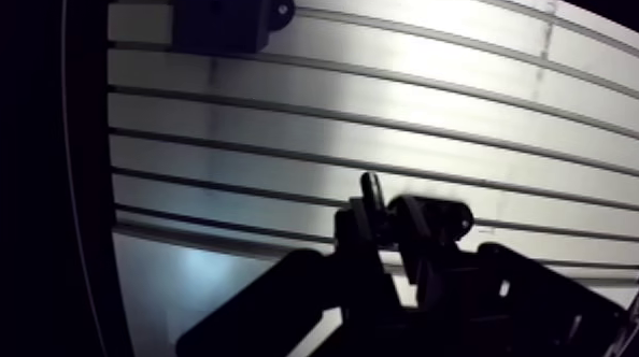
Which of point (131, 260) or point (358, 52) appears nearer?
point (358, 52)

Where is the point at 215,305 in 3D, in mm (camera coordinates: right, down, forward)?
(-137, 169, 518)

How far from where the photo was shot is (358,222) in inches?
6.07

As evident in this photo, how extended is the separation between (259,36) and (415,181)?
23.1 centimetres

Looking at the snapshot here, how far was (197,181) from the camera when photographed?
1.500ft

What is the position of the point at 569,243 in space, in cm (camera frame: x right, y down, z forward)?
(34.1, 8.9, 48.4)

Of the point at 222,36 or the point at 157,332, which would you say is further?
the point at 157,332

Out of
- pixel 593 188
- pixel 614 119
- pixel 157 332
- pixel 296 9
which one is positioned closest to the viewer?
pixel 296 9

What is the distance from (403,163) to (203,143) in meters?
0.218

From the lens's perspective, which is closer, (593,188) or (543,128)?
(543,128)

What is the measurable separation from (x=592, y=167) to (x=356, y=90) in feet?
1.037

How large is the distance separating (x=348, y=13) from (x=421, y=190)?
0.683 feet

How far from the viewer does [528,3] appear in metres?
0.361

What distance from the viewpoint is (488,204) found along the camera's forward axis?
1.508 ft

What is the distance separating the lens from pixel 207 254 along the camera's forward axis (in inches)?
18.93

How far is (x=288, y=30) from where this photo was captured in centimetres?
38.2

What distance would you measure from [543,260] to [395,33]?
36.1cm

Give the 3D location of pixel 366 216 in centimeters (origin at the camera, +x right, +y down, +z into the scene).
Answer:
(1.8, 1.5, 15.8)

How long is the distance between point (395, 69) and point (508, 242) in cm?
26.5

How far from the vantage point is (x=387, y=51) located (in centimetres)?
38.9

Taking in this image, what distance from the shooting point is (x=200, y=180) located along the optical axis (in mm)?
457

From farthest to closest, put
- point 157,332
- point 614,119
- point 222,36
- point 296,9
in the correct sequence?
point 157,332
point 614,119
point 296,9
point 222,36

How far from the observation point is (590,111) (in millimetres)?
406
